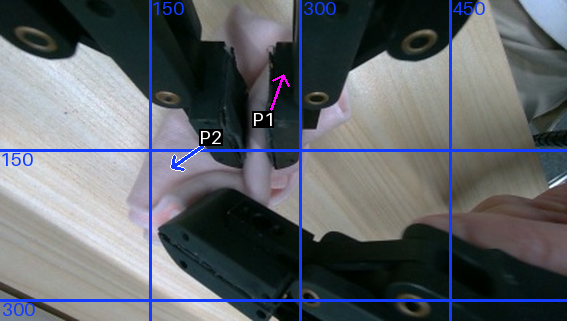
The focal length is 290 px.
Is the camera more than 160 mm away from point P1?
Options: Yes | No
No

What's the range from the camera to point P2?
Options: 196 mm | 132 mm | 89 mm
89 mm

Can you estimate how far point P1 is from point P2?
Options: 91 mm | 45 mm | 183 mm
45 mm

